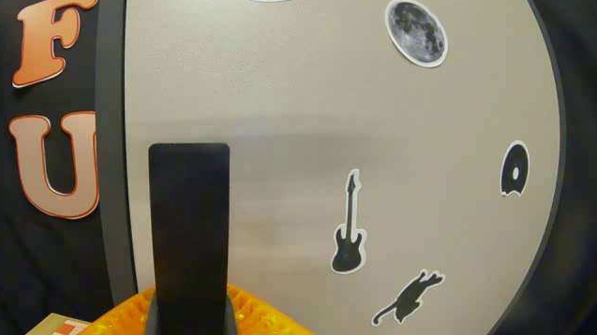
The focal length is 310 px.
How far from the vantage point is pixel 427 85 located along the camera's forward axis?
0.504 ft

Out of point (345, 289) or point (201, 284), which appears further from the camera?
point (345, 289)

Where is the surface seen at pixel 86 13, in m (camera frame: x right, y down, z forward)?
(-0.492, -0.461, 0.543)

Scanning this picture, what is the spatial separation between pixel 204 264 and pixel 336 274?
77 mm

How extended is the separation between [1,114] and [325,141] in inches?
35.39

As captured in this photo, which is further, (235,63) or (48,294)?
(48,294)

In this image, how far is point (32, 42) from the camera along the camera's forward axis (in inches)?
20.52

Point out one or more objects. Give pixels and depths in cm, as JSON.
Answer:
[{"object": "sticker-dotted shoe cabinet door", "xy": [334, 110], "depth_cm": 14.5}, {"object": "dark vertical handle", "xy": [189, 251], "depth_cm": 11.1}]

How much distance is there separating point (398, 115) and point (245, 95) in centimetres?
7.9

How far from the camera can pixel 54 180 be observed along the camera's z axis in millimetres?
589

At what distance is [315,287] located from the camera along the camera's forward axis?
0.512ft

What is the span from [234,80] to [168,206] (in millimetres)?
72

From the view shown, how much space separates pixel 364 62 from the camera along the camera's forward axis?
0.146m

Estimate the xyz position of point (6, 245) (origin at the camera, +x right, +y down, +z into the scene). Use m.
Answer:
(-0.830, 0.292, 0.571)

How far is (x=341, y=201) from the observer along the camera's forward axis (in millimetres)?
152

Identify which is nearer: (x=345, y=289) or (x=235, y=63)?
(x=235, y=63)

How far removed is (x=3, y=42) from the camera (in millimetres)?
496

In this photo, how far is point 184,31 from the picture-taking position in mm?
125
